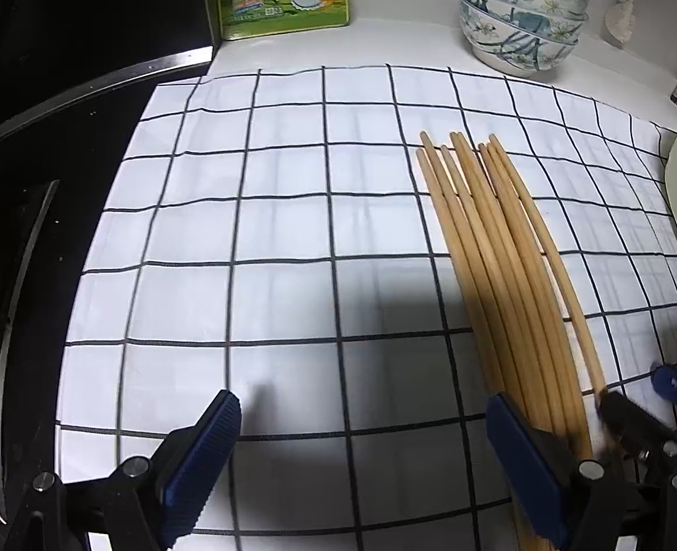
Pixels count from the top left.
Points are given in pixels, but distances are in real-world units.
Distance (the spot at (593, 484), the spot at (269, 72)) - 28.4 cm.
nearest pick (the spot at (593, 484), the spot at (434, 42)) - The spot at (593, 484).
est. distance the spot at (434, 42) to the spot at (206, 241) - 29.3 cm.
